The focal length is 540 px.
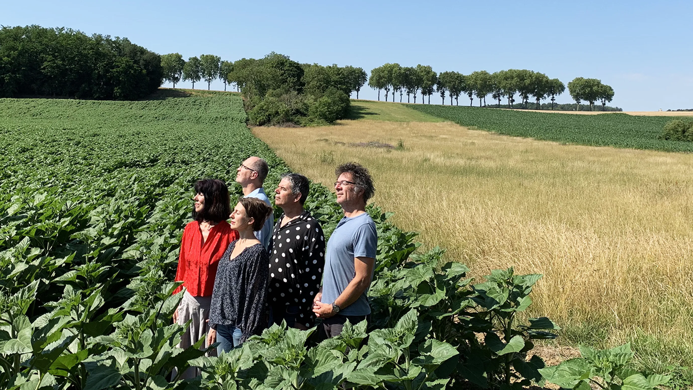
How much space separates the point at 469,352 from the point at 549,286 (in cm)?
313

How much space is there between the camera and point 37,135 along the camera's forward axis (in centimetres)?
2838

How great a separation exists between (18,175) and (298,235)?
10255 mm

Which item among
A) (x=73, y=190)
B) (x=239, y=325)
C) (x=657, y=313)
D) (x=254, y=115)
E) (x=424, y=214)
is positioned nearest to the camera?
(x=239, y=325)

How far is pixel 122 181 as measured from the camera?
1028 cm

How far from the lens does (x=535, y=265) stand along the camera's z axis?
7840 millimetres

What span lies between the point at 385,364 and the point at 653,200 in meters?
14.3

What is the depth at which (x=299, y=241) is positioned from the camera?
150 inches

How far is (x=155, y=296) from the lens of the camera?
378 centimetres

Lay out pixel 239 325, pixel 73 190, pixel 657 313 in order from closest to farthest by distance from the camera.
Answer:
1. pixel 239 325
2. pixel 657 313
3. pixel 73 190

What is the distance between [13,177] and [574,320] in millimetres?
10869

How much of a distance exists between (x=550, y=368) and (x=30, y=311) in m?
4.14

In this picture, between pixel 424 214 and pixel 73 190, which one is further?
pixel 424 214

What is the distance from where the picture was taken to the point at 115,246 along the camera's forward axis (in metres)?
5.63

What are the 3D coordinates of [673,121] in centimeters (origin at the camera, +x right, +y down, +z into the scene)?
(3465, -783, 6069)

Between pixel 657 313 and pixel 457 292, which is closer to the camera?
pixel 457 292

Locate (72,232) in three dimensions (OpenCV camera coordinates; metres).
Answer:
(-3.16, 0.43, 6.01)

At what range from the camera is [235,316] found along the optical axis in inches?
141

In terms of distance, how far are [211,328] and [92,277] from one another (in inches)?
56.2

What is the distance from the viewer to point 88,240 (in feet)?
17.3

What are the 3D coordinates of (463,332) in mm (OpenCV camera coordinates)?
(895, 1064, 4260)

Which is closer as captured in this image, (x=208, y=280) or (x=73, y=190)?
(x=208, y=280)

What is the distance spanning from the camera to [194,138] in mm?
29341
